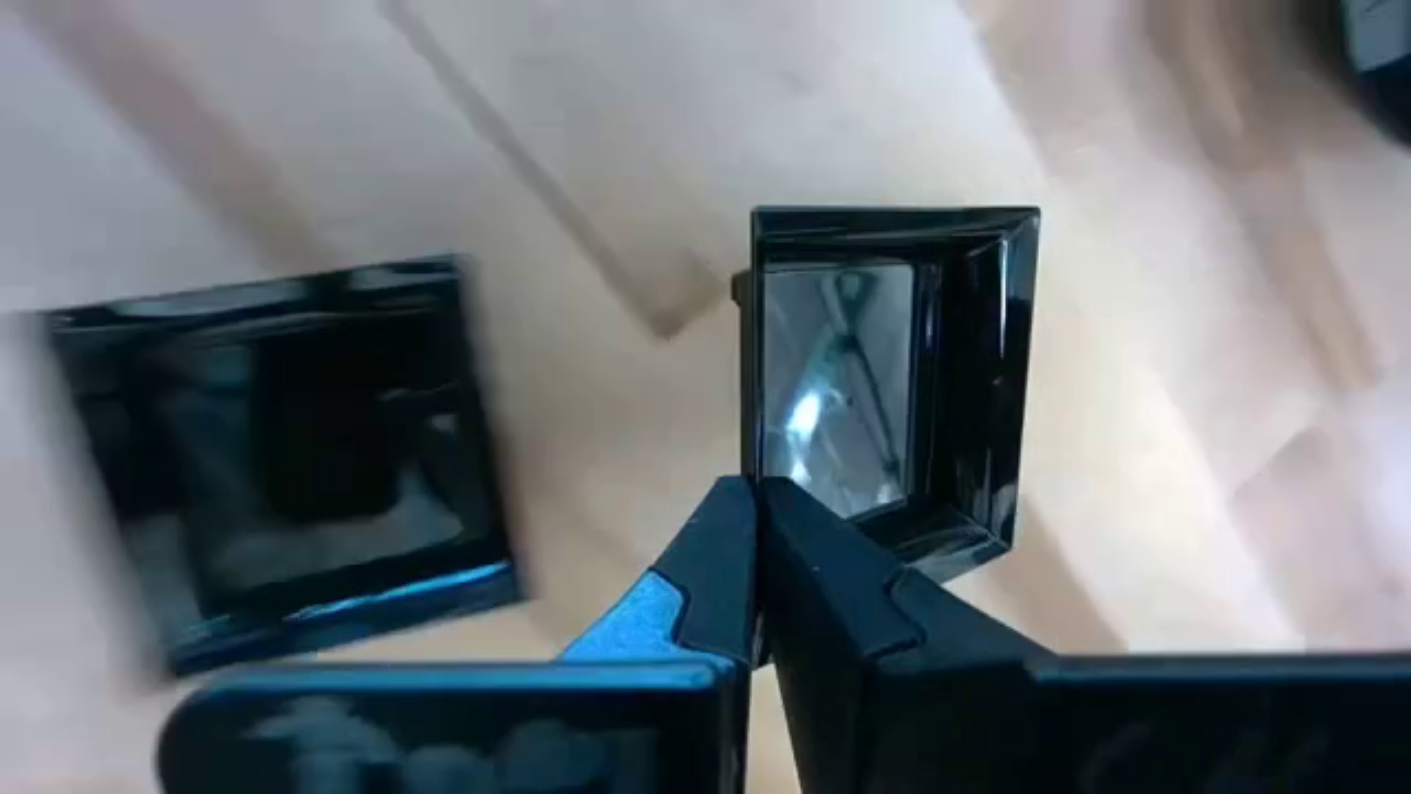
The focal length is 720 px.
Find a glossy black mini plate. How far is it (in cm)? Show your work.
Pixel: (276, 395)
Endpoints: (249, 286), (321, 647)
Size in pixels = √((321 - 249)² + (647 - 286)²) = 368 px
Physical size ≈ 6.4 cm
Depth = focal length · physical size / size in pixels = 720 · 6.4 / 368 = 12.5 cm
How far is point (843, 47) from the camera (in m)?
0.14
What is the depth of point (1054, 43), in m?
0.15
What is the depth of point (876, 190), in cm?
14.5
